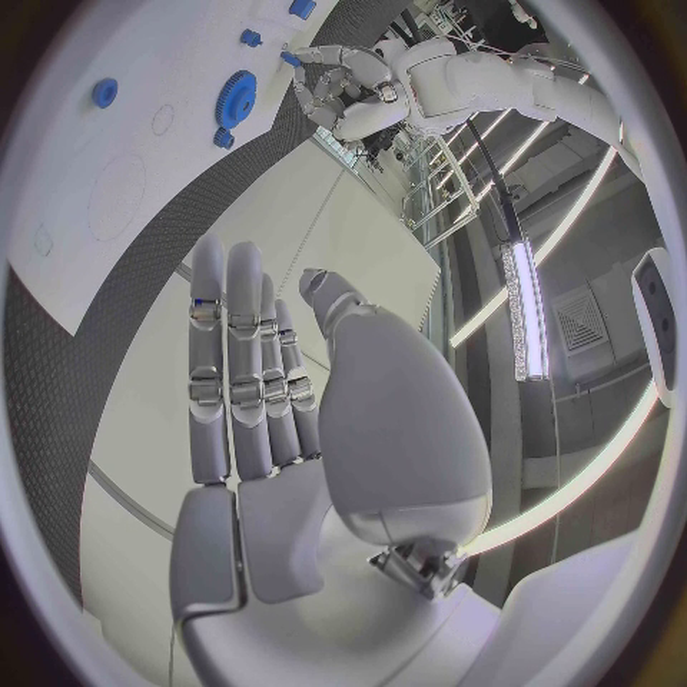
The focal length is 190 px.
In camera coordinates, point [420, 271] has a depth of 1.32 m.
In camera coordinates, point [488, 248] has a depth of 2.24 m.
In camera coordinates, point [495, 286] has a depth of 2.07 m.
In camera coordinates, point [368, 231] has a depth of 1.19 m.
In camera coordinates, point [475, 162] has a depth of 2.41 m.
